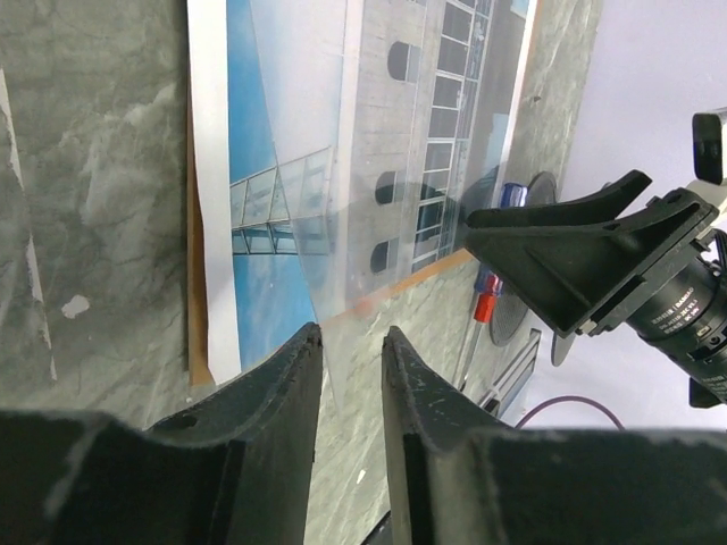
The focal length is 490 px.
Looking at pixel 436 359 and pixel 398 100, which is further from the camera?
pixel 436 359

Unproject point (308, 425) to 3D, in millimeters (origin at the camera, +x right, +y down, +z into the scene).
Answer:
(-12, 34, 108)

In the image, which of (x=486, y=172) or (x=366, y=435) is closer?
(x=366, y=435)

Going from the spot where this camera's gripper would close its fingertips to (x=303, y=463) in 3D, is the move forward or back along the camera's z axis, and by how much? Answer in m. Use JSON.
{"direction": "back", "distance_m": 0.047}

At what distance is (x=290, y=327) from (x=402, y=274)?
10.0cm

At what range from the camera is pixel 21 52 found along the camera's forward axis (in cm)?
11.1

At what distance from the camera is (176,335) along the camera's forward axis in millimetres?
169

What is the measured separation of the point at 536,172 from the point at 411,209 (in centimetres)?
26.7

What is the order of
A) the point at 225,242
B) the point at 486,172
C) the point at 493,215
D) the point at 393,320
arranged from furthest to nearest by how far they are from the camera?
the point at 486,172 → the point at 493,215 → the point at 393,320 → the point at 225,242

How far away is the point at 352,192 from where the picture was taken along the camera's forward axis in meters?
0.225

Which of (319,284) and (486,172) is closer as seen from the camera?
(319,284)

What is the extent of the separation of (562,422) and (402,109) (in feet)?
2.189

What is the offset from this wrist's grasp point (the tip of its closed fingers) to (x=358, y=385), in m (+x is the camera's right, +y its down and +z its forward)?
(0.000, 0.048, 0.141)

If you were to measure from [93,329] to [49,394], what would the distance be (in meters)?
0.021

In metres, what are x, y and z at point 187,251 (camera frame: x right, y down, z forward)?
(-0.058, -0.007, 0.164)

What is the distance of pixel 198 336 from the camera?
0.580 ft

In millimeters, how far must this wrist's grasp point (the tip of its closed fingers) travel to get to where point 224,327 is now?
56

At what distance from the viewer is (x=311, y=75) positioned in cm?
18.4

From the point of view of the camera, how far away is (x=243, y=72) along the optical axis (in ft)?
0.519

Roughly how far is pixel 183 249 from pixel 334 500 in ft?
0.700

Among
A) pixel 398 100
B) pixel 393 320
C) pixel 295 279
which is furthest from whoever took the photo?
pixel 393 320

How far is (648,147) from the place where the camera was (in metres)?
0.592

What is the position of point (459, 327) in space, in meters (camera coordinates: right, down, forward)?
(0.082, 0.047, 0.416)

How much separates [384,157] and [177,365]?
5.30 inches

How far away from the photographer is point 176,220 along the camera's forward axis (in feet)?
0.516

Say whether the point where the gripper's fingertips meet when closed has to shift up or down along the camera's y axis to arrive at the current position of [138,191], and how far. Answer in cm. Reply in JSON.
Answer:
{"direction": "up", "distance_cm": 4.2}

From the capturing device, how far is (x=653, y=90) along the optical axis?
0.574m
